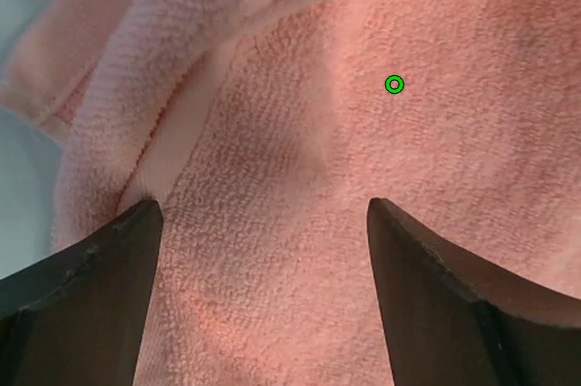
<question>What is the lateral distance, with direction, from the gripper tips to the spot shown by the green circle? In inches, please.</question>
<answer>1.7 inches right.</answer>
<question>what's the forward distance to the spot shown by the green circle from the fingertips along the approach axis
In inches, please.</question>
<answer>Around 1.7 inches to go.</answer>
